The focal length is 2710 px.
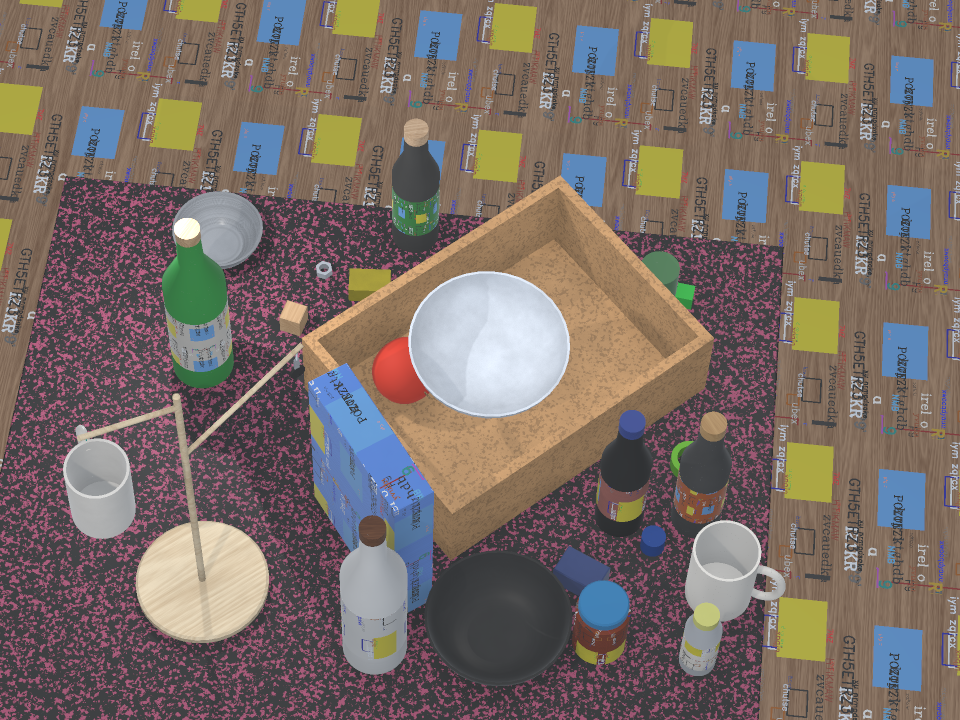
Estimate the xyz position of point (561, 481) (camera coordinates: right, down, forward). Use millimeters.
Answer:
(99, 148, 3309)

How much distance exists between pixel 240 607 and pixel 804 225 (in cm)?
150.4

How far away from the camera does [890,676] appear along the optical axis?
13.010ft

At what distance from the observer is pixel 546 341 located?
3.333 m

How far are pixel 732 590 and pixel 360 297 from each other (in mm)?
632

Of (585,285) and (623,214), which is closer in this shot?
(585,285)

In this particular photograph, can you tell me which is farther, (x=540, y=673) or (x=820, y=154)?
(x=820, y=154)

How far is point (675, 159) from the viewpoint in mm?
4431

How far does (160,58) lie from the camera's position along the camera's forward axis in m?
4.512

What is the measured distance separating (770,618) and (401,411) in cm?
89.2

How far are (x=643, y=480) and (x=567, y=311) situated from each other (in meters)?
0.346

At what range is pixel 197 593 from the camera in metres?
3.216

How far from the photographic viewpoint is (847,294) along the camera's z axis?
4.305 meters

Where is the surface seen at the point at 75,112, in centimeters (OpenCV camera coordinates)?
(-66.4, -40.6, 445.1)

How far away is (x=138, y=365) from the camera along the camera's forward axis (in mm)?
3392

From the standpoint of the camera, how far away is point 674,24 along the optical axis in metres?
4.575

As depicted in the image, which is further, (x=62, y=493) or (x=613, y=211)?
(x=613, y=211)
